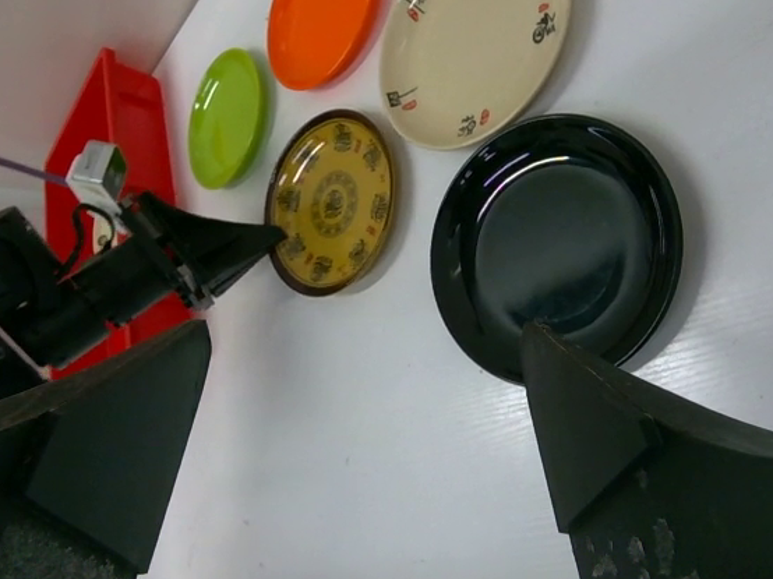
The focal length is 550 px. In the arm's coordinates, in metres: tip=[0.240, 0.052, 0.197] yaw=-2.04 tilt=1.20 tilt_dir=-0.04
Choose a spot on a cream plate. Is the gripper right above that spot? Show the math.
Cream plate: at (477, 23)
Where the gripper would land: (629, 337)
Gap right in the picture ≈ -0.090 m
Gap up in the picture ≈ 0.207 m
Picture right, in the arm's axes = (cos(yaw), sin(yaw)) = (cos(-2.04), sin(-2.04)) = (-0.452, -0.892)
Picture up, in the arm's axes = (-sin(yaw), cos(yaw)) = (0.892, -0.452)
Move = gap right × picture right + gap up × picture up = -0.090 × (-0.452, -0.892) + 0.207 × (0.892, -0.452) = (0.225, -0.013) m
Target = tip + move = (0.240, 0.052) + (0.225, -0.013) = (0.465, 0.039) m
Distance to move = √(0.225² + (-0.013)²) = 0.225 m
Lined up (within 0.02 m)? 0.225 ≥ 0.02, so no
